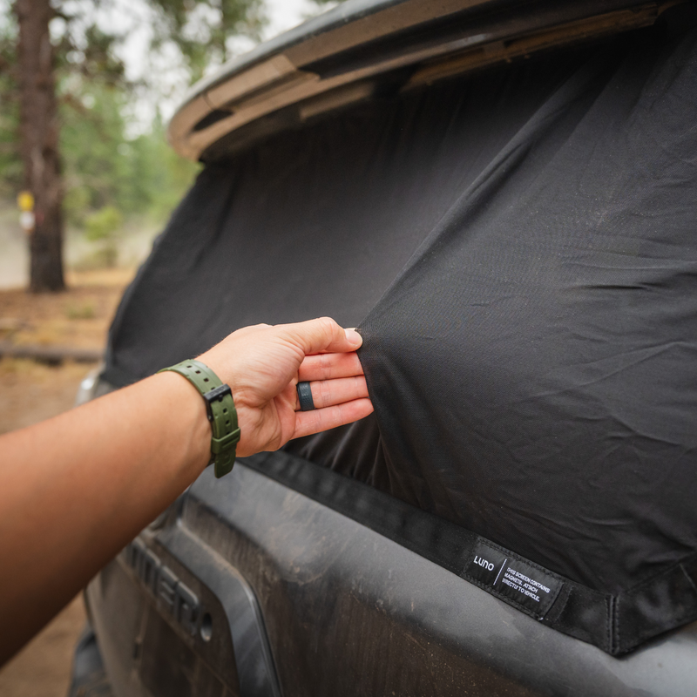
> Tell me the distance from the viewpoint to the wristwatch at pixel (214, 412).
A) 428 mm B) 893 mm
A
